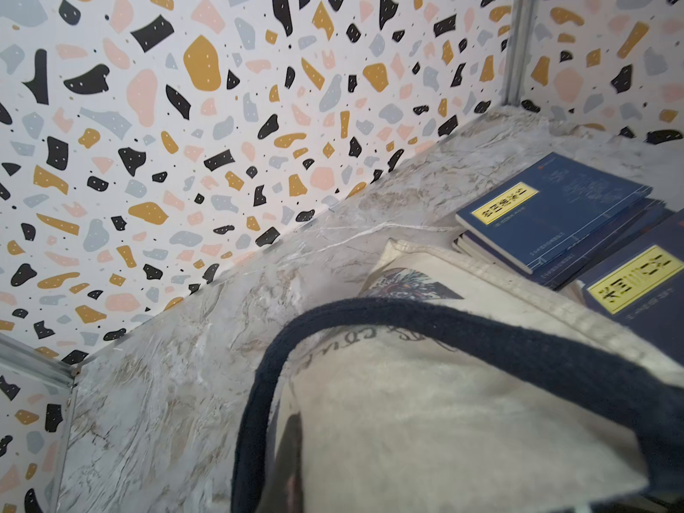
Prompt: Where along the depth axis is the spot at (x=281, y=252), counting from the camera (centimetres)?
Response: approximately 61.4 cm

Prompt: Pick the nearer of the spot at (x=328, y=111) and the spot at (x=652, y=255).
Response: the spot at (x=652, y=255)

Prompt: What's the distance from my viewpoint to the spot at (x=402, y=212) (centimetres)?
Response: approximately 59.7 cm

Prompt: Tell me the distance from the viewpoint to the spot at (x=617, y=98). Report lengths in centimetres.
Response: approximately 61.7 cm

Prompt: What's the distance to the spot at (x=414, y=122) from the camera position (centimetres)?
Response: approximately 68.6 cm

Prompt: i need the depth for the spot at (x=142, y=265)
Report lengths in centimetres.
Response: approximately 54.0 cm

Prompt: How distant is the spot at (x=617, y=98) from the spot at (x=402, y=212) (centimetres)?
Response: approximately 44.3 cm

